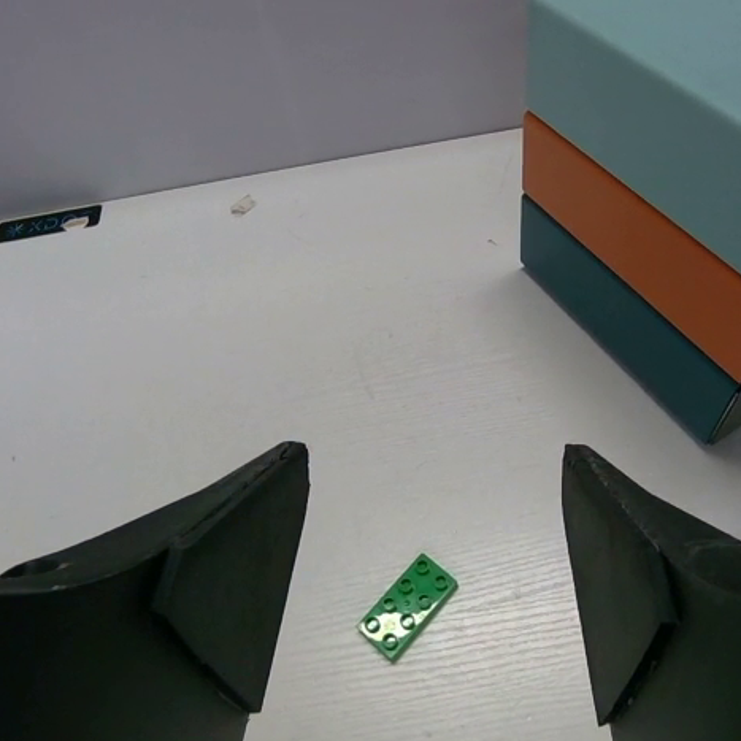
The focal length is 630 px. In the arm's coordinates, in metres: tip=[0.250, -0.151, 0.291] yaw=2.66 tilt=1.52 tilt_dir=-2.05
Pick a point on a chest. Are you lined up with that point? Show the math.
Chest: at (675, 207)
Spot straight below the gripper: (462, 688)
Offset right in the picture: about 0.127 m
Offset up in the picture: about 0.220 m
Picture right, in the arm's axes = (cos(yaw), sin(yaw)) = (cos(2.66), sin(2.66)) = (-0.886, 0.463)
Picture up, in the arm's axes = (-sin(yaw), cos(yaw)) = (-0.463, -0.886)
Move = offset right * picture right + offset up * picture up = 0.127 * (-0.886, 0.463) + 0.220 * (-0.463, -0.886) = (-0.214, -0.136) m
Target = tip + move = (0.250, -0.151) + (-0.214, -0.136) = (0.036, -0.287) m
Distance to move = sqrt((-0.214)^2 + (-0.136)^2) = 0.254 m
Lined up (within 0.02 m)? 0.254 >= 0.02, so no
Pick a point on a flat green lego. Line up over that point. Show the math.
Flat green lego: at (406, 605)
Spot straight below the gripper: (462, 688)
Offset right in the picture: about -0.036 m
Offset up in the picture: about 0.049 m
Picture right, in the arm's axes = (cos(yaw), sin(yaw)) = (cos(2.66), sin(2.66)) = (-0.886, 0.463)
Picture up, in the arm's axes = (-sin(yaw), cos(yaw)) = (-0.463, -0.886)
Move = offset right * picture right + offset up * picture up = -0.036 * (-0.886, 0.463) + 0.049 * (-0.463, -0.886) = (0.009, -0.060) m
Target = tip + move = (0.250, -0.151) + (0.009, -0.060) = (0.259, -0.211) m
Distance to move = sqrt(0.009^2 + (-0.060)^2) = 0.061 m
Lined up before the move (within 0.02 m)? 0.061 >= 0.02, so no
